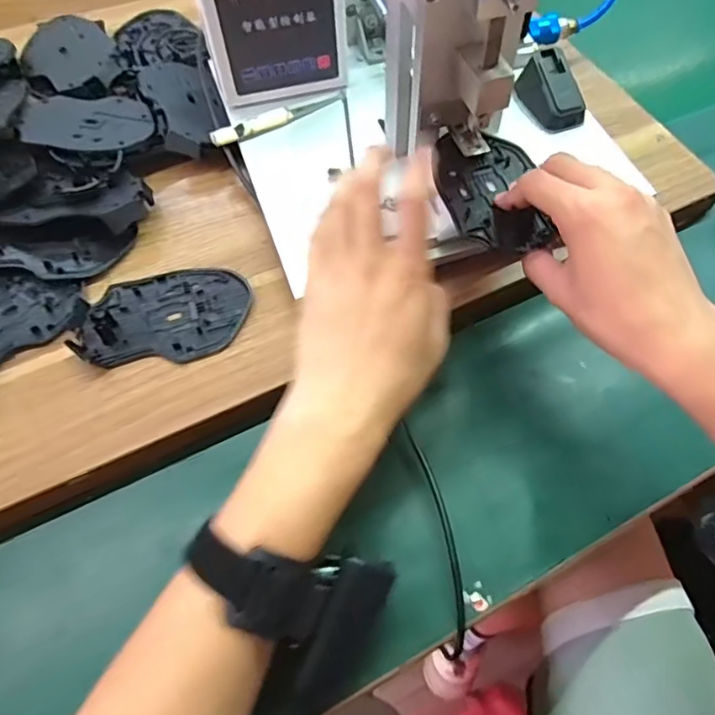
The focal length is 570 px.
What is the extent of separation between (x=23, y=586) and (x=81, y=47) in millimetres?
444

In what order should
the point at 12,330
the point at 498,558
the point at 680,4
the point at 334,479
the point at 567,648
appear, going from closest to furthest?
the point at 334,479 → the point at 498,558 → the point at 12,330 → the point at 567,648 → the point at 680,4

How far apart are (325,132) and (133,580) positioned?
0.355m

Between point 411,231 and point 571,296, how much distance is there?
0.099m

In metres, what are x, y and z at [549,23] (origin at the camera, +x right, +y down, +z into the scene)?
(0.182, -0.315, 0.506)

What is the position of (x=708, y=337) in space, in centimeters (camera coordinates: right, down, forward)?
(18.1, -1.1, 27.5)

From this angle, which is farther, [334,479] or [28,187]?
[28,187]

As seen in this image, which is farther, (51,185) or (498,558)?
(51,185)

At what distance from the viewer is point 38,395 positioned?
393mm

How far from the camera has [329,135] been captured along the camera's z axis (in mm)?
469

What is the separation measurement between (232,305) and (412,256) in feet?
0.517

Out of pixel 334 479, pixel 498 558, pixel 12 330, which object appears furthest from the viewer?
pixel 12 330

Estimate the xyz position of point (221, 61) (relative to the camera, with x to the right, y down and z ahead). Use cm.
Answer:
(-10.4, -23.3, 45.3)

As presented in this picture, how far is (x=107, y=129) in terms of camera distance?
475 millimetres

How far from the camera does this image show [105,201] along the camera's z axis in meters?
0.438

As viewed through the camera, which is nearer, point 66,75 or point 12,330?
point 12,330

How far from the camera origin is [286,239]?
0.421 metres

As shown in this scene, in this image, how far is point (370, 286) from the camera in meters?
0.315

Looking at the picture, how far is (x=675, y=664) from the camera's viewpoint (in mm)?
451

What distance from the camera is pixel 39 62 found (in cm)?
53.9

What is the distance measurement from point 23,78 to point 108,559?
43.4 cm

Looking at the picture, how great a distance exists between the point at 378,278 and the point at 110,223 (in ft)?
0.740

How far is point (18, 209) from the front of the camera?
1.439ft
